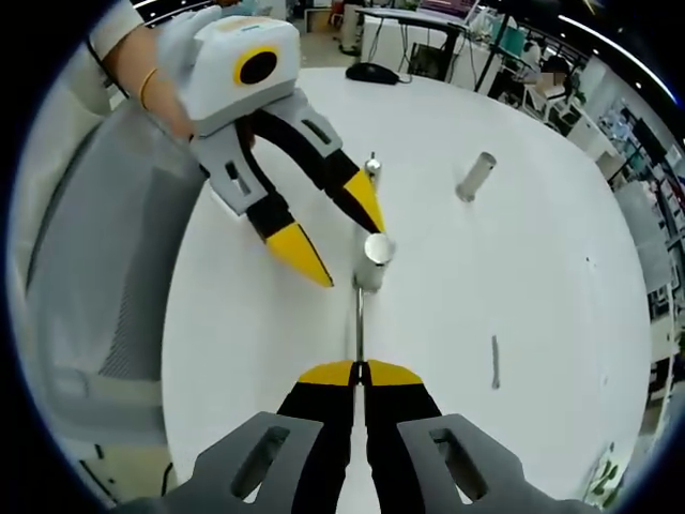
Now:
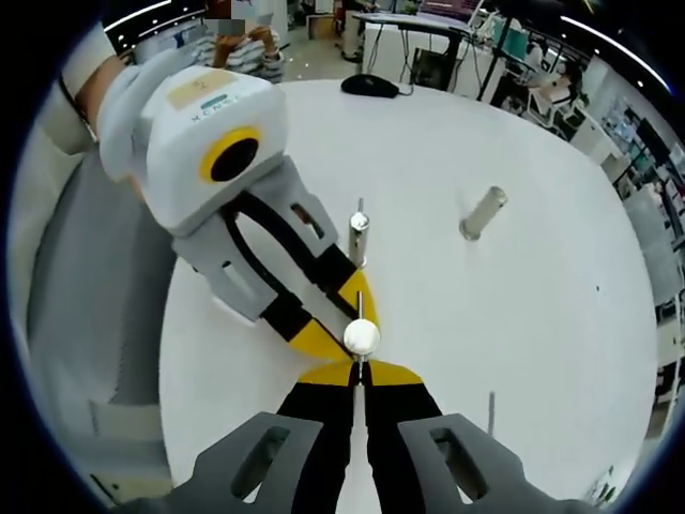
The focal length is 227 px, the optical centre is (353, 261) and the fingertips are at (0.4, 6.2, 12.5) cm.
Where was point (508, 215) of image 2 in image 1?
[501, 184]
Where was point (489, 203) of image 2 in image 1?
[480, 167]
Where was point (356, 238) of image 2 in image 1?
[371, 178]
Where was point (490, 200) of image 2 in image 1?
[482, 164]
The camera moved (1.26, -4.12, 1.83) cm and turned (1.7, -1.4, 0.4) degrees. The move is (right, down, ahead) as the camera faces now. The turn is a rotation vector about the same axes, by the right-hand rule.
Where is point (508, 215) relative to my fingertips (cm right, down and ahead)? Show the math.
Match in image 1: (501, 184)
Lens distortion: too large to triangulate
Estimated depth ≈ 23.6 cm
Right of the camera ≈ 19.8 cm
Down from the camera ≈ -5.8 cm
From the fingertips = (right, down, depth) - fingertips = (19.8, -5.8, 23.6) - (0.4, 6.2, 12.5) = (19.4, -12.0, 11.1) cm
Would the fingertips close on that exact spot? no
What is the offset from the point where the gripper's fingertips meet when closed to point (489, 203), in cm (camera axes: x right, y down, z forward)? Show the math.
Match in image 1: (480, 167)
Lens distortion: too large to triangulate
Estimated depth ≈ 17.0 cm
Right of the camera ≈ 12.0 cm
Down from the camera ≈ -5.1 cm
From the fingertips = (right, down, depth) - fingertips = (12.0, -5.1, 17.0) - (0.4, 6.2, 12.5) = (11.6, -11.3, 4.5) cm
Would the fingertips close on that exact spot? no
